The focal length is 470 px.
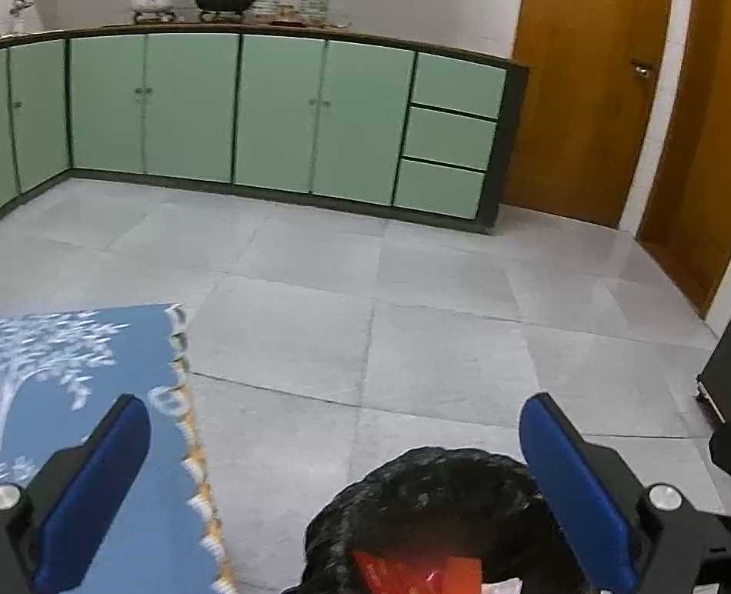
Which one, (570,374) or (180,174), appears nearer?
(570,374)

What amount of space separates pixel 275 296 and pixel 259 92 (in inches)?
37.90

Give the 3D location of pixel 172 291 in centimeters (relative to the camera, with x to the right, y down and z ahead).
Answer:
(-59.6, -1.2, 138.3)

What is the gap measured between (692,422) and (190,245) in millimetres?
1810

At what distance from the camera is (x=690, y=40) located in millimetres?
1801

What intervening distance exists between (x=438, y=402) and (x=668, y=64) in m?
2.327

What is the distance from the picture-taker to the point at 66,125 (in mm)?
1937

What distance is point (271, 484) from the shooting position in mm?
872

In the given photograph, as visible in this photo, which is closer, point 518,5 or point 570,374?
point 570,374

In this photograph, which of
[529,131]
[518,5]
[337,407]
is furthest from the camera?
[529,131]

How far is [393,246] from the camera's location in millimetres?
1878

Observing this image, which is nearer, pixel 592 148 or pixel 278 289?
pixel 278 289

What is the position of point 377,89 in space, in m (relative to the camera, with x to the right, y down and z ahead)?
(0.057, -0.842, 1.798)

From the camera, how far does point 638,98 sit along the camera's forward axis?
7.114 ft

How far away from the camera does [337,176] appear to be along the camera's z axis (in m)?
2.010

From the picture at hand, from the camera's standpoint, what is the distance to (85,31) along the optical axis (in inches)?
67.24

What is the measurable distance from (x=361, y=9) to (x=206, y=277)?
1.603 metres

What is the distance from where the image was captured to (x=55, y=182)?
1.978 meters

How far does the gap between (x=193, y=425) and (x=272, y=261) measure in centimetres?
130.7

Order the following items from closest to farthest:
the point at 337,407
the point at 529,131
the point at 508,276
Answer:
1. the point at 337,407
2. the point at 508,276
3. the point at 529,131

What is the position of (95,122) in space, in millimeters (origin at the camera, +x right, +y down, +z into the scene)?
(-1321, -850, 1937)

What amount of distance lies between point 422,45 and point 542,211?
128.7cm

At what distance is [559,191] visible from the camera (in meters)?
2.496
